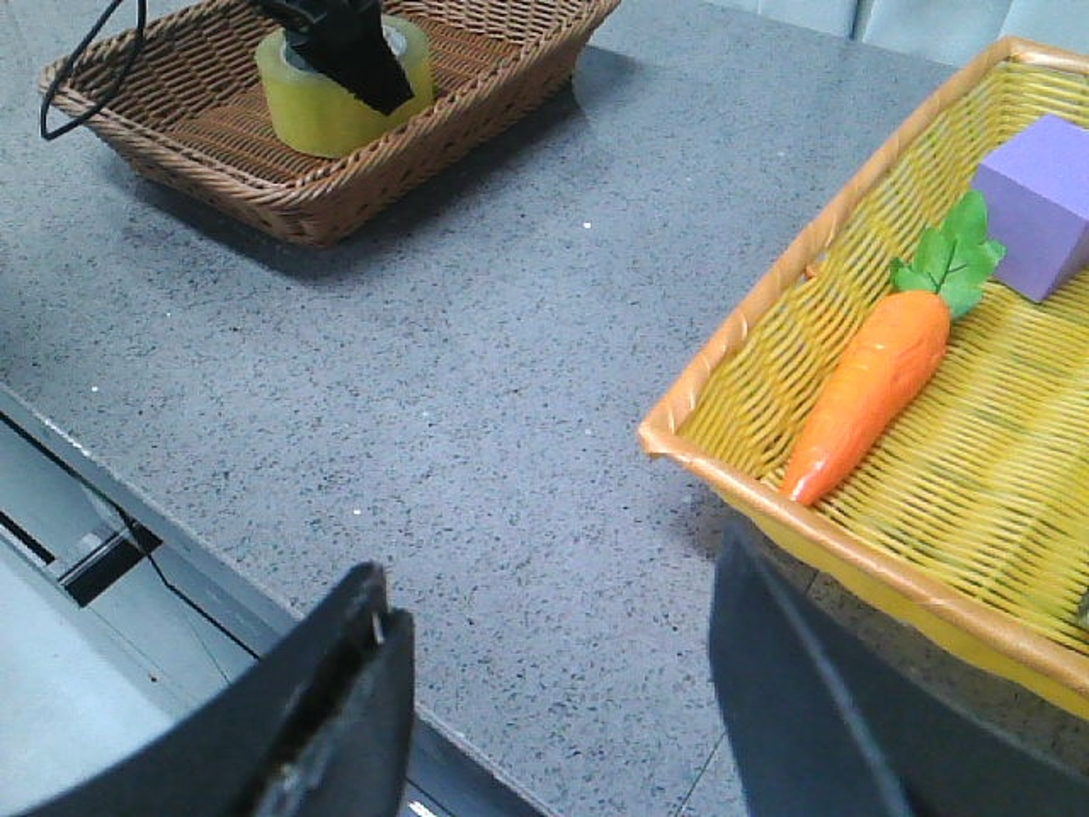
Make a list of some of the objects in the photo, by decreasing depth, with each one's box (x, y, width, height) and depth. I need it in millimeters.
brown wicker basket: [54, 0, 565, 245], 591 mm
yellow tape roll: [255, 15, 179, 143], 524 mm
purple block: [972, 114, 117, 187], 411 mm
orange toy carrot: [779, 191, 227, 315], 380 mm
yellow rectangular tray: [640, 37, 449, 681], 354 mm

